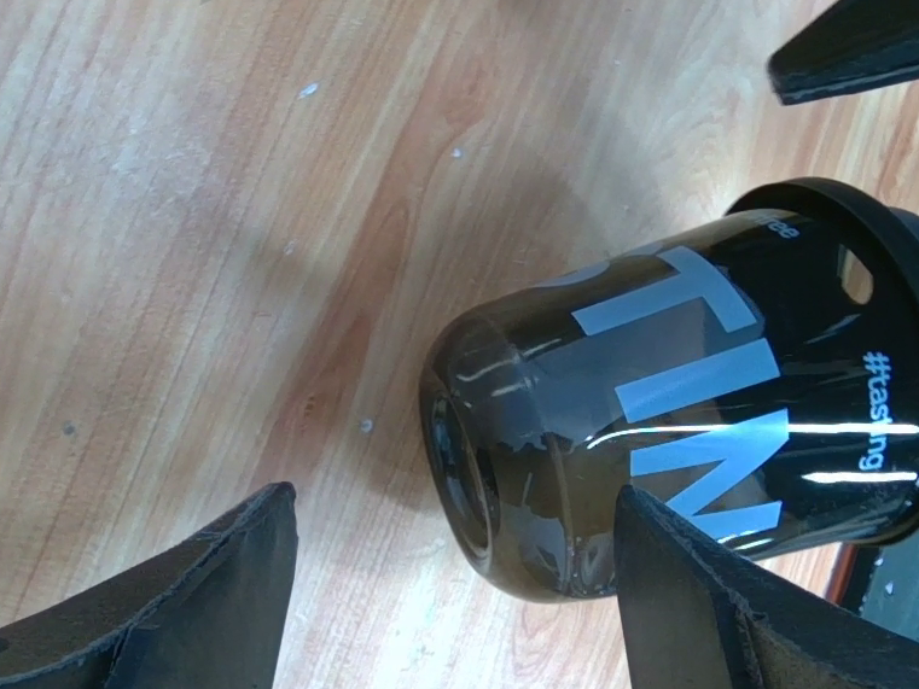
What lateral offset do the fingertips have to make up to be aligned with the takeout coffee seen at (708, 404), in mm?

47 mm right

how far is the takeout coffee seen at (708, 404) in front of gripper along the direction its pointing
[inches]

0.5 in

